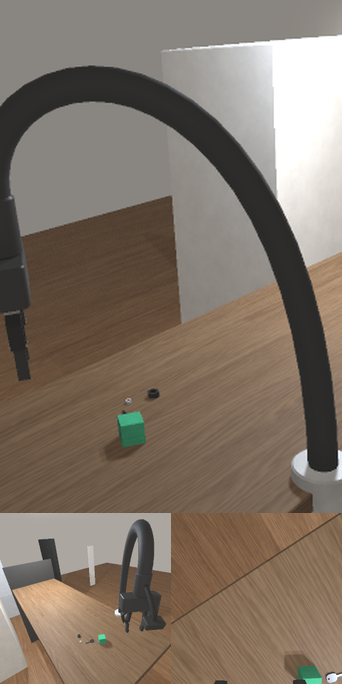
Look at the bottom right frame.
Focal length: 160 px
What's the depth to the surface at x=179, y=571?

47.4 inches

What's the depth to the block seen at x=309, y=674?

12.5 inches

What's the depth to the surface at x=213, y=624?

12.6 inches

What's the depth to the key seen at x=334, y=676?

13.7 inches

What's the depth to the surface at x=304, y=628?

12.7 inches

